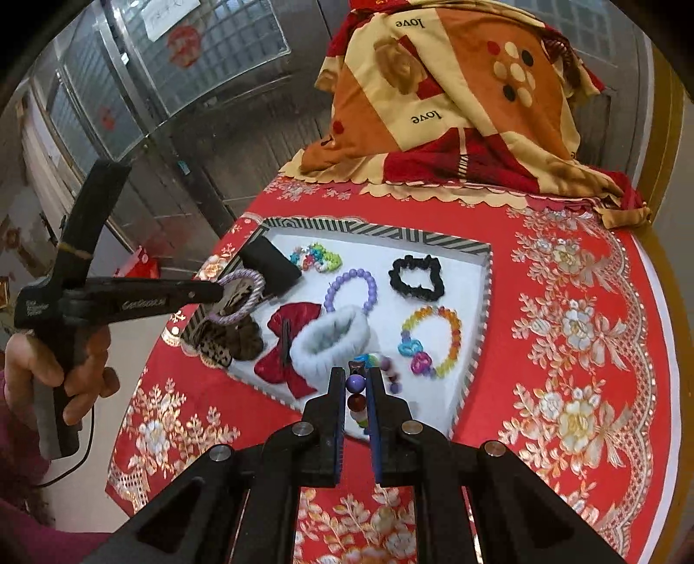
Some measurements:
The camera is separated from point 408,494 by 7.3 in.
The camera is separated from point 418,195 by 15.4 in.
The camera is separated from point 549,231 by 11.8 in.
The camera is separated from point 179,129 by 29.7 in.
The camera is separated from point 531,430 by 7.2 in.
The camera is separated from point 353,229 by 13.4 in.
